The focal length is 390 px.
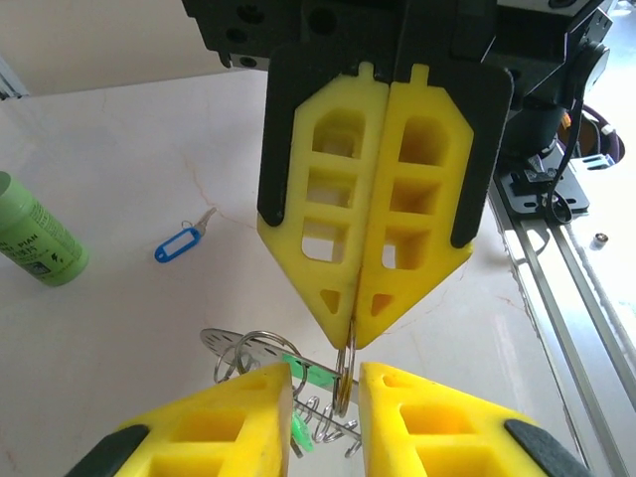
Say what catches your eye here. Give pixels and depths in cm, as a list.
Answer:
- upright green cylinder [34,242]: 33.4 cm

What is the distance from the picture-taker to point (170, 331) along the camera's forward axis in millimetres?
331

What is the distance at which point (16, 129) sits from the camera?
0.569 meters

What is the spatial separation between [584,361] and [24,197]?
17.72 inches

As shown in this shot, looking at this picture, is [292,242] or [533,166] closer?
[292,242]

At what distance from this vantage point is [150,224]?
413 mm

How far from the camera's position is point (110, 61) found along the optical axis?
2.158 ft

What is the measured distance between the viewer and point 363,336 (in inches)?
3.65

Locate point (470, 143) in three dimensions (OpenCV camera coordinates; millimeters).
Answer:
(32, -20, 83)

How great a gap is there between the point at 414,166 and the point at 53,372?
0.361 metres

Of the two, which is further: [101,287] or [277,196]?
[101,287]

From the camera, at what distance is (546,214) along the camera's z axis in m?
0.350

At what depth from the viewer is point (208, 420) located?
7.3 centimetres

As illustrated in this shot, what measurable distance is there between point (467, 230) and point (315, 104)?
0.141 ft

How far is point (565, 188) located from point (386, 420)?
377 mm

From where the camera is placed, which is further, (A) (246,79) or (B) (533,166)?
(A) (246,79)

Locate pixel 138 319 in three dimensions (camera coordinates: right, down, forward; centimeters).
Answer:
(-15.8, 7.2, 34.2)

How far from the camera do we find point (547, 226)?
348 mm
